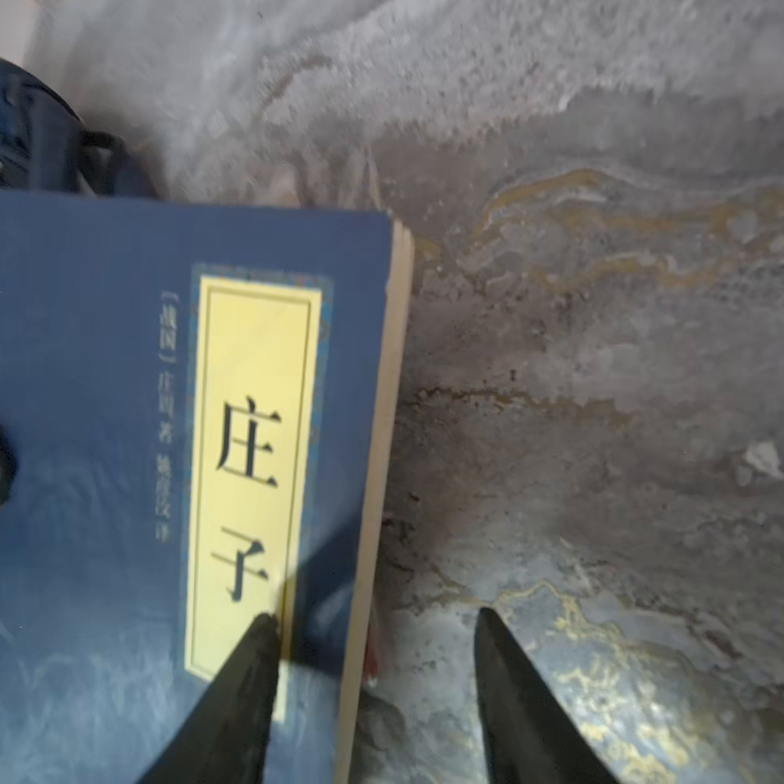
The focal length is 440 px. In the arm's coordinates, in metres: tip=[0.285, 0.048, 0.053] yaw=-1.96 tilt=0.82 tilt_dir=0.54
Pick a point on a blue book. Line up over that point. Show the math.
Blue book: at (174, 347)
Where the gripper would land: (368, 633)
Gap right in the picture ≈ -0.039 m
Gap up in the picture ≈ 0.059 m
Picture right, in the arm's axes = (cos(yaw), sin(yaw)) = (cos(-1.96), sin(-1.96)) = (-0.379, -0.925)
Picture up, in the arm's axes = (-sin(yaw), cos(yaw)) = (0.925, -0.379)
Move = gap right · picture right + gap up · picture up = -0.039 · (-0.379, -0.925) + 0.059 · (0.925, -0.379) = (0.069, 0.014) m
New position = tip + move = (0.285, 0.048) + (0.069, 0.014) = (0.354, 0.062) m
Distance to move = √(0.069² + 0.014²) = 0.070 m
Already lined up (within 0.02 m)? 0.070 ≥ 0.02, so no
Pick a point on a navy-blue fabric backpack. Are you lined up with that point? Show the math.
Navy-blue fabric backpack: at (8, 137)
Where the gripper would land: (368, 633)
Gap right in the picture ≈ -0.272 m
Gap up in the picture ≈ 0.186 m
Picture right, in the arm's axes = (cos(yaw), sin(yaw)) = (cos(-1.96), sin(-1.96)) = (-0.379, -0.925)
Picture up, in the arm's axes = (-sin(yaw), cos(yaw)) = (0.925, -0.379)
Move = gap right · picture right + gap up · picture up = -0.272 · (-0.379, -0.925) + 0.186 · (0.925, -0.379) = (0.275, 0.181) m
New position = tip + move = (0.285, 0.048) + (0.275, 0.181) = (0.560, 0.229) m
Distance to move = √(0.275² + 0.181²) = 0.329 m
Lined up (within 0.02 m)? 0.329 ≥ 0.02, so no
